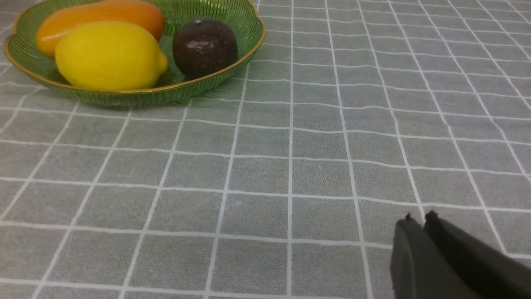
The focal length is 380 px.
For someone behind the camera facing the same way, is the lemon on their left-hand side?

Yes.

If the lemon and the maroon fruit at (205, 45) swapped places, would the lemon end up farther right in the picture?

Yes.

